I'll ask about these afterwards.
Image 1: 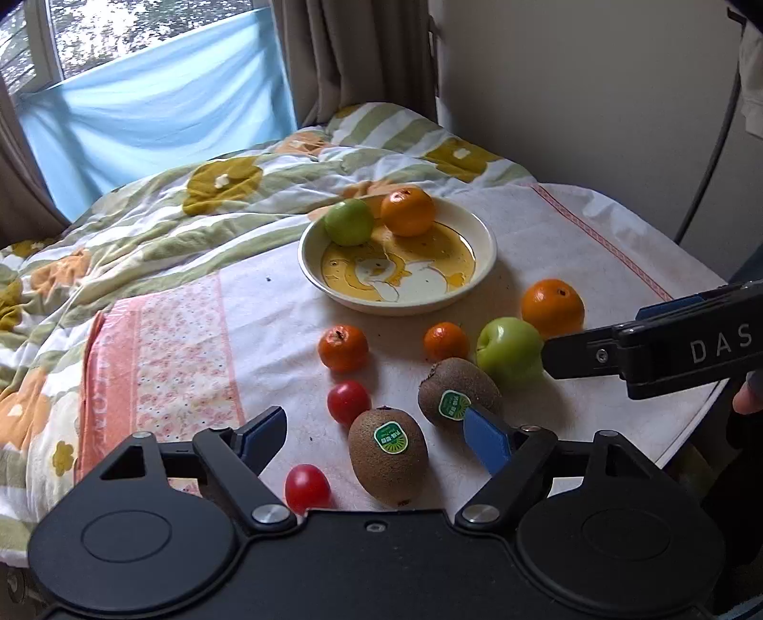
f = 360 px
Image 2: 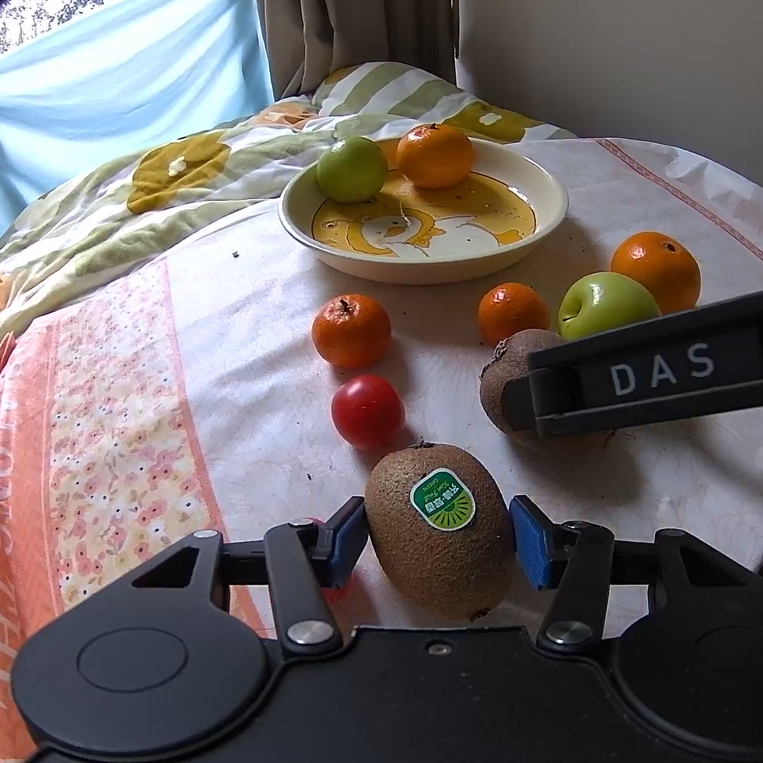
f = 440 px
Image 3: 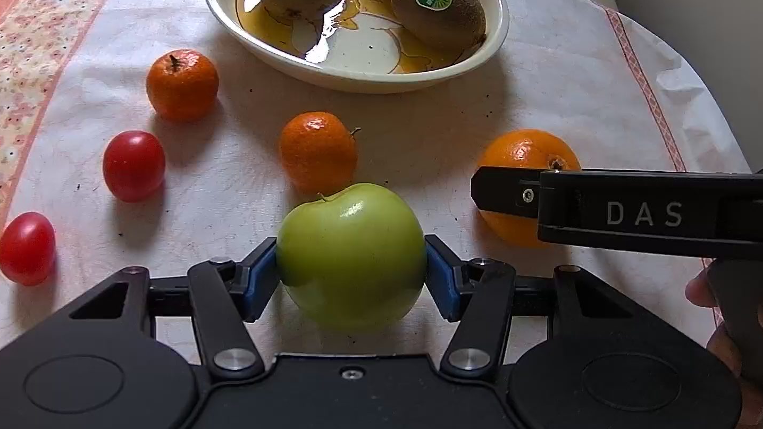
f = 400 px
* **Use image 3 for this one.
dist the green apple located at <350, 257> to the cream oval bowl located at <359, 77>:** 10 centimetres.
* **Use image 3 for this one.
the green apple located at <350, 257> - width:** 5 centimetres.
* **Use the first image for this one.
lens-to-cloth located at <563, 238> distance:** 40 centimetres.
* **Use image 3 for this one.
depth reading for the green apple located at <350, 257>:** 12 centimetres.
